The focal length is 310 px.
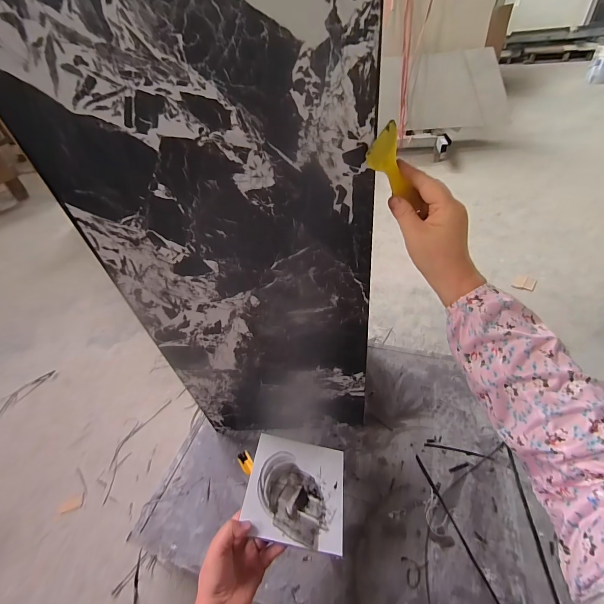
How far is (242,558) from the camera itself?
0.43 meters

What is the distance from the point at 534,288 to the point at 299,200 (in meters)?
1.25

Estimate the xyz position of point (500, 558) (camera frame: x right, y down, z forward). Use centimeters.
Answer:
(34.2, 44.3, 53.0)

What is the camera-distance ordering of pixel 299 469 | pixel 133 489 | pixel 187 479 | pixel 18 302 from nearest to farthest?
pixel 299 469
pixel 187 479
pixel 133 489
pixel 18 302

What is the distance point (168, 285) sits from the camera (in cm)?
43.7

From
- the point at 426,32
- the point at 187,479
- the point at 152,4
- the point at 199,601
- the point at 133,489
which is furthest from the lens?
the point at 426,32

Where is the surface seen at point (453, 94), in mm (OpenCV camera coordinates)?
(989, -1352, 2010)

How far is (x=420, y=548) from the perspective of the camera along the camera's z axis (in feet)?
1.81

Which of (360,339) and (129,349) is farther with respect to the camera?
(129,349)

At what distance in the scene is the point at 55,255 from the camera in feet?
5.37

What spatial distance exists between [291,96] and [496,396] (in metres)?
0.34

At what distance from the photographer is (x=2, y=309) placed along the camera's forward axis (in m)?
1.45

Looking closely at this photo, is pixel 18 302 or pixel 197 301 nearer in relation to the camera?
pixel 197 301

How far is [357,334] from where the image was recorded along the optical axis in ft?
1.66

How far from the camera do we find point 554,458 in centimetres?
26.3

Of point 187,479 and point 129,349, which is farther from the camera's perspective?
point 129,349

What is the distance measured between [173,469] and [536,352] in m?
0.73

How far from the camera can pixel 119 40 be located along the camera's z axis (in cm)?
25.6

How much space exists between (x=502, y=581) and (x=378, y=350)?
0.50 m

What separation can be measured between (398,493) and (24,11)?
830 mm

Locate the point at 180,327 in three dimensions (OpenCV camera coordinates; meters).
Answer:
(-0.196, 0.041, 0.496)

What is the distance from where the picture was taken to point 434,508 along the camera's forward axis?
23.28 inches

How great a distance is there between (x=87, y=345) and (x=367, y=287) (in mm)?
1311
